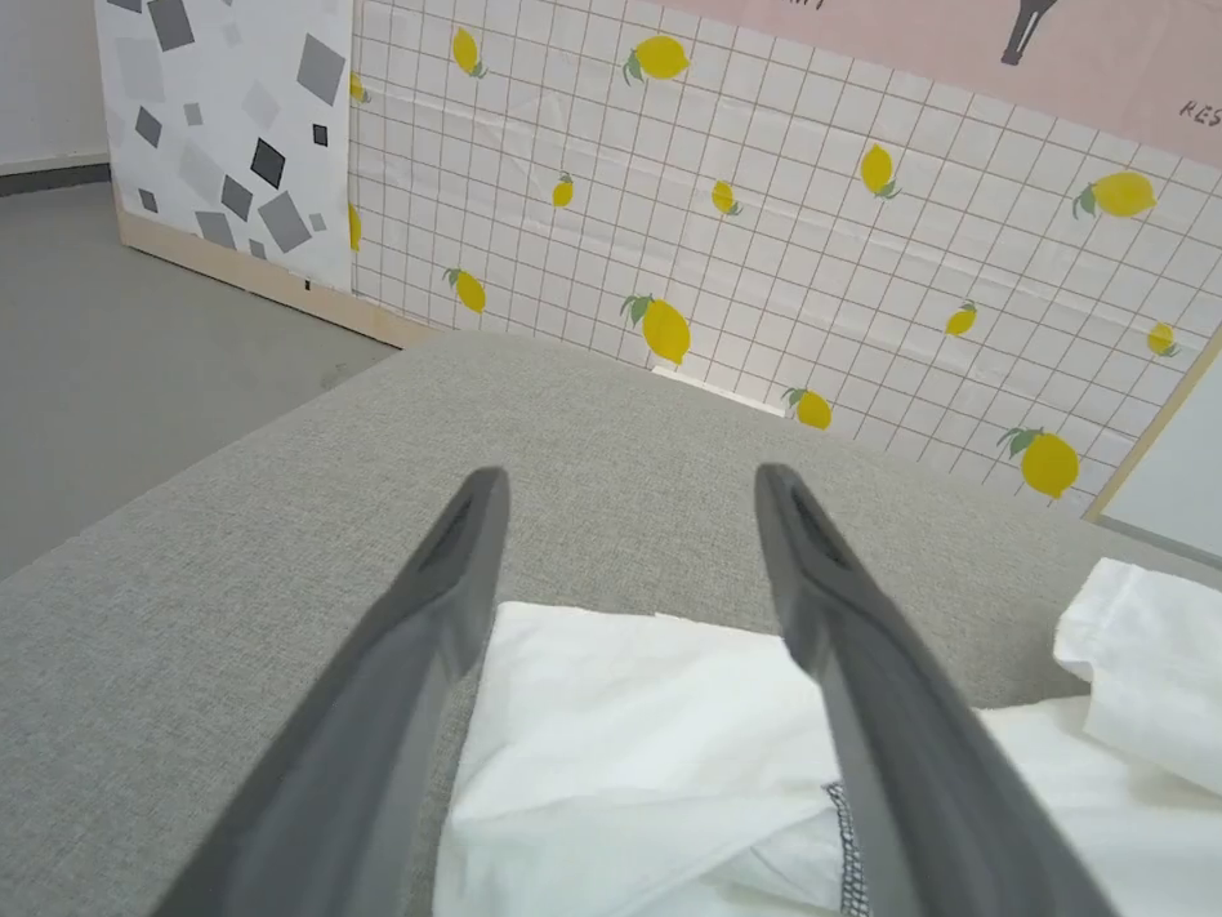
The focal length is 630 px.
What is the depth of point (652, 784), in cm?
19.2
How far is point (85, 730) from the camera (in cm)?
18.8
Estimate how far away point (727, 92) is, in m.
0.801
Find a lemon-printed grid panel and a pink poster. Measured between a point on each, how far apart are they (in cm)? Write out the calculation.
Lemon-printed grid panel: at (772, 221), depth ~ 85.7 cm
Pink poster: at (1080, 66), depth ~ 68.6 cm
Offset across the image ~ 33.3 cm
Depth offset = 85.7 - 68.6 = 17.1 cm
Total distance = sqrt(offset across the image**2 + depth offset**2) = sqrt(33.3**2 + 17.1**2) = 37.4 cm
